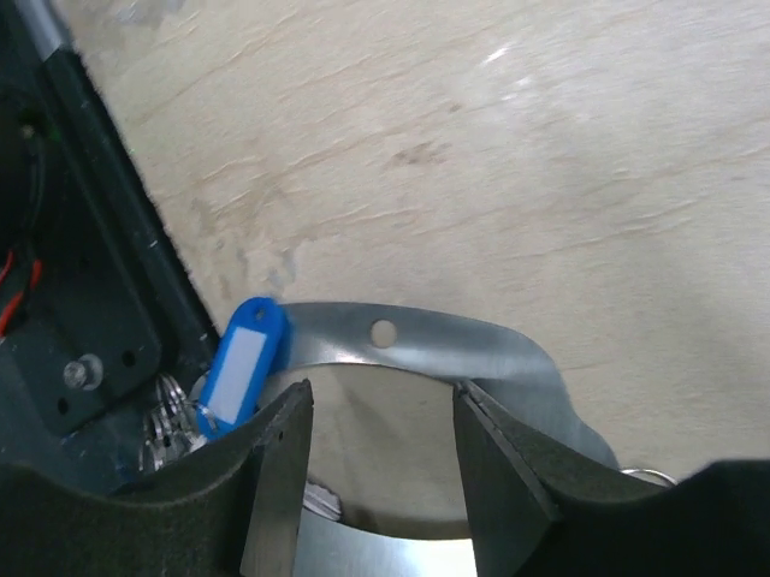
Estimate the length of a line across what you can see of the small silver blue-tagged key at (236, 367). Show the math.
Actual span ≈ 1.9 cm
Endpoints: (215, 358), (265, 379)
Span in the image = √((265 − 215)² + (379 − 358)²) = 54 px
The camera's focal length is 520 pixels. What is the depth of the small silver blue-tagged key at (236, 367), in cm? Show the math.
Distance from the camera = focal length × actual span / span in the image = 520 × 1.9 / 54 = 18.3 cm
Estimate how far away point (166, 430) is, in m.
0.187
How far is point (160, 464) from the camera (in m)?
0.189
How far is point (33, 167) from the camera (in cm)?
18.5
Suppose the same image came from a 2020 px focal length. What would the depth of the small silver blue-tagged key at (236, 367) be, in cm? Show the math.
Distance from the camera = focal length × actual span / span in the image = 2020 × 1.9 / 54 = 71.1 cm
